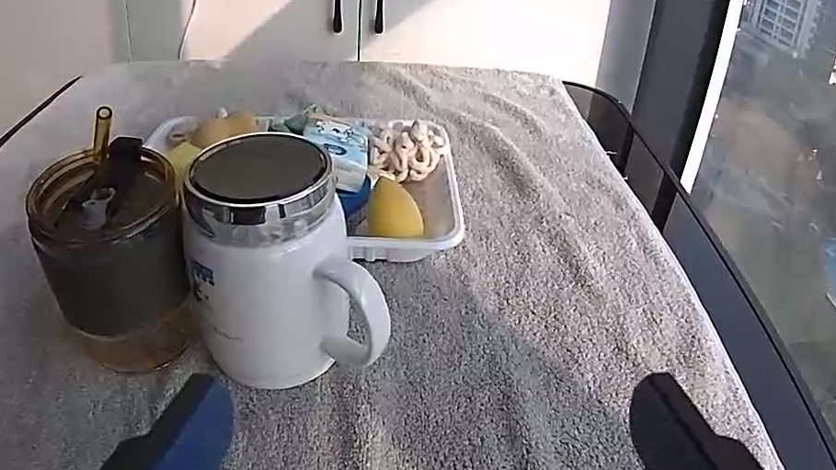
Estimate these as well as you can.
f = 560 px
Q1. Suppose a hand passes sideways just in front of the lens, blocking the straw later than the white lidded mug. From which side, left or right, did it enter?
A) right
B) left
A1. A)

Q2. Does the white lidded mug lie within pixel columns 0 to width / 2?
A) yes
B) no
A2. A)

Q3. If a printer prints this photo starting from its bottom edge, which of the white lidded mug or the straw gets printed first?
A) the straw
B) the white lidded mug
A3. B)

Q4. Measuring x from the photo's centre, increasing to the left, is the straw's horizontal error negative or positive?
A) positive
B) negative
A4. A)

